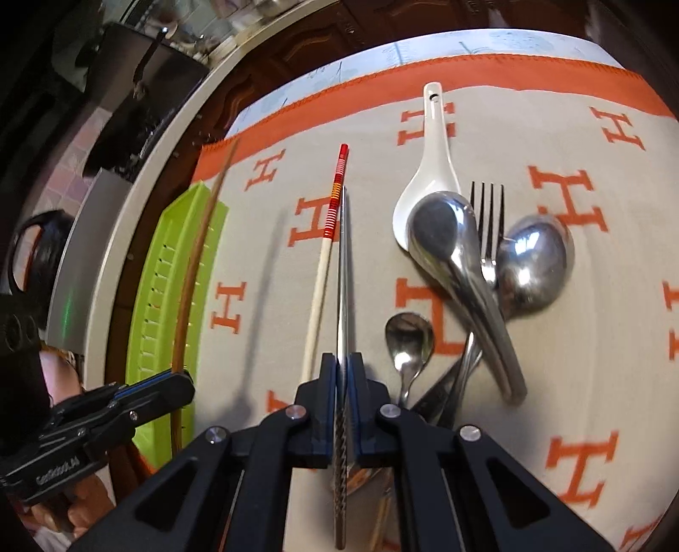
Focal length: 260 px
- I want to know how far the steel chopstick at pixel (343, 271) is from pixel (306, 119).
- about 0.210 m
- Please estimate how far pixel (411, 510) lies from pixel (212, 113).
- about 0.747 m
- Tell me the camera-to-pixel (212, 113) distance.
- about 0.483 m
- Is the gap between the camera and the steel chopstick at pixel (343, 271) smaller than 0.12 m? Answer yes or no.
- no
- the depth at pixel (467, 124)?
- about 0.145 m
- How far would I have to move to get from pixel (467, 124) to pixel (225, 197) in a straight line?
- about 0.270 m
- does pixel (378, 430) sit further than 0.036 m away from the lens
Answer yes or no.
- yes
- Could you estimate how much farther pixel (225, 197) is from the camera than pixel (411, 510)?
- about 0.241 m
